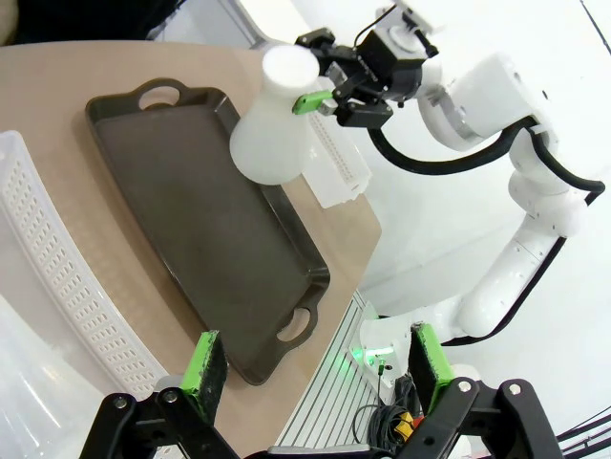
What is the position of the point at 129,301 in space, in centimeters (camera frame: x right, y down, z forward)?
(-17.7, 6.8, 31.4)

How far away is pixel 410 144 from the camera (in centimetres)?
136.2

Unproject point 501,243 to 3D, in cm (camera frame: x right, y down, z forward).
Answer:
(88.5, 4.0, 139.0)

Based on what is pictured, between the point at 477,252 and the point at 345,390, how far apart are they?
1.00m

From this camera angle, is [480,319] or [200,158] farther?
[480,319]

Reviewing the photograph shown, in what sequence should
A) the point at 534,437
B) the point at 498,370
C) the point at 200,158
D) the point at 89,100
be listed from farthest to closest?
the point at 498,370 > the point at 200,158 > the point at 89,100 > the point at 534,437

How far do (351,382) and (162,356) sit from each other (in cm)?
62.8

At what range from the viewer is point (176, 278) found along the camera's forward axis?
1.151 ft

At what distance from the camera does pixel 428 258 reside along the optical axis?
1562 mm

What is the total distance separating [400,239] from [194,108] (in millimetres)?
1255

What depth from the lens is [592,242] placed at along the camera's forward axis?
3.472 feet

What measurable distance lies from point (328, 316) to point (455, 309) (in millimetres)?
422

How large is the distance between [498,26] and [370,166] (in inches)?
32.62

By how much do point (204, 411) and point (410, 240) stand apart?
1.55m

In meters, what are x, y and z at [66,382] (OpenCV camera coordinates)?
(-0.206, 0.128, 0.229)

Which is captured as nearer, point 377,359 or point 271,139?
point 271,139

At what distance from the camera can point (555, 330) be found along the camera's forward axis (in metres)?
1.25

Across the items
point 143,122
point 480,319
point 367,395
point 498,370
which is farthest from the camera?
point 498,370

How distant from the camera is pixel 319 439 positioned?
2.154 feet

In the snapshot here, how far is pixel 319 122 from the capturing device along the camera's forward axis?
0.85 meters

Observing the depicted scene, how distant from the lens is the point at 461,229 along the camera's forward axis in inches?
56.86

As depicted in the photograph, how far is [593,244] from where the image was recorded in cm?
105.8

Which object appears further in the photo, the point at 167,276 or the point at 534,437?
the point at 167,276
